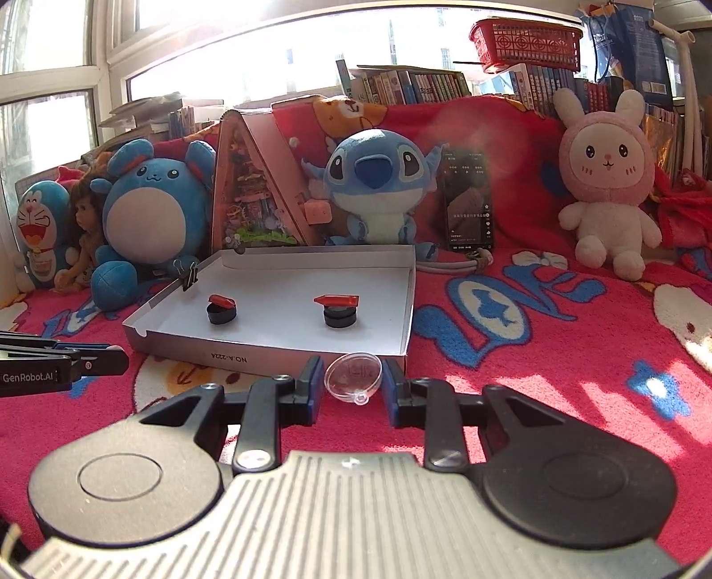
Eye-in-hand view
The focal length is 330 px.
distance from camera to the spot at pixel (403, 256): 43.6 centimetres.
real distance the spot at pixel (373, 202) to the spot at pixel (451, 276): 13.9 centimetres.
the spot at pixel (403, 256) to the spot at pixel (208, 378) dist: 28.5 centimetres.
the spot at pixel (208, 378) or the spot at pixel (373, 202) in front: The spot at pixel (208, 378).
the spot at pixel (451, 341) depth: 29.8 centimetres.
